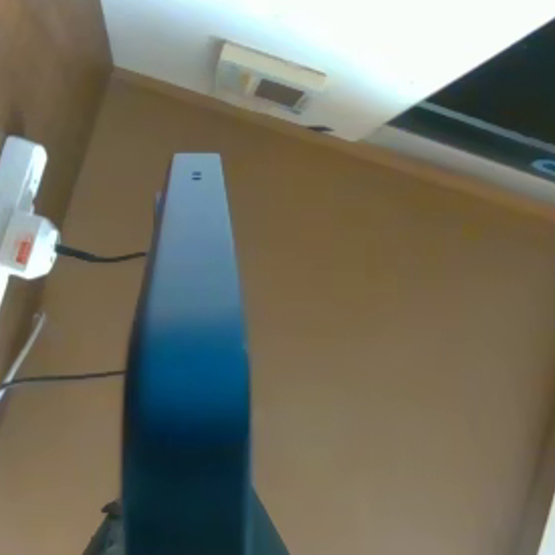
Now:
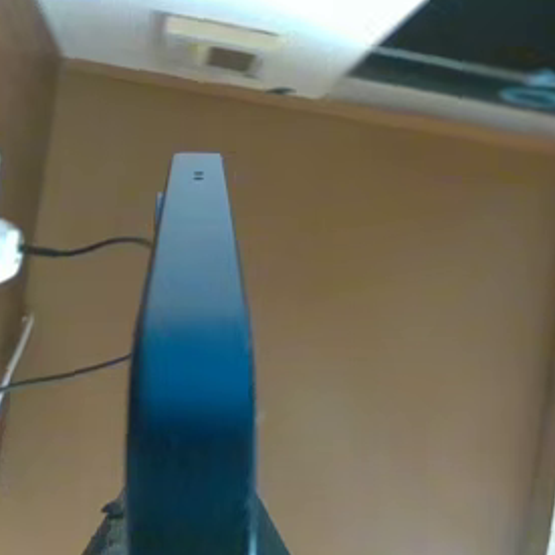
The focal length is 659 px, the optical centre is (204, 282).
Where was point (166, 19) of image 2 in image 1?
[222, 46]
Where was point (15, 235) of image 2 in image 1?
[54, 234]
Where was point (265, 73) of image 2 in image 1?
[309, 111]
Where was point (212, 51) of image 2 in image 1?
[262, 83]
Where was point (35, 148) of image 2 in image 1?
[75, 151]
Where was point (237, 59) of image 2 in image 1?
[285, 94]
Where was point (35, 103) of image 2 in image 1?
[82, 109]
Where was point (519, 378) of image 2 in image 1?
[514, 442]
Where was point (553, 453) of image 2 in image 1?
[538, 520]
